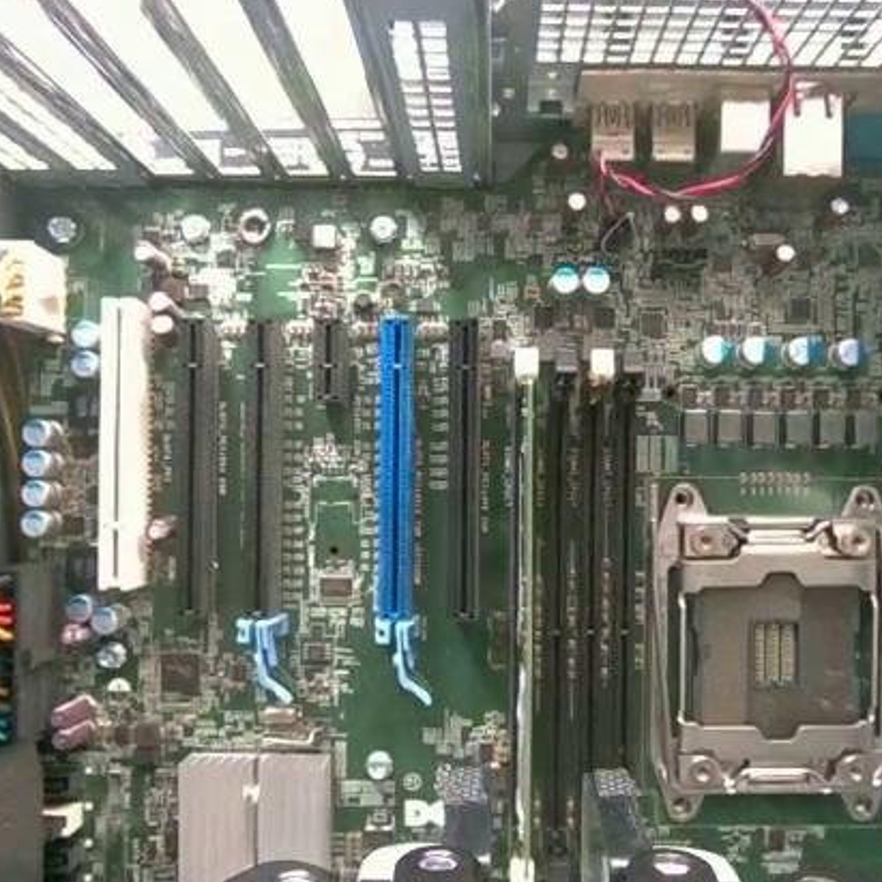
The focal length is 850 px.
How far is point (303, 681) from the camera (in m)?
0.263
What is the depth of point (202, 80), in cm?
19.9
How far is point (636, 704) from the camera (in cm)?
26.2
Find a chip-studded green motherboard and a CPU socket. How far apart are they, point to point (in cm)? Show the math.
Chip-studded green motherboard: at (771, 438), depth ≈ 25.8 cm
CPU socket: at (777, 657), depth ≈ 26.1 cm
Gap in the image plane ≈ 6.8 cm
Depth gap = 26.1 - 25.8 = 0.3 cm
Straight-line distance = sqrt(gap in the image plane^2 + depth gap^2) = sqrt(6.8^2 + 0.3^2) = 6.8 cm
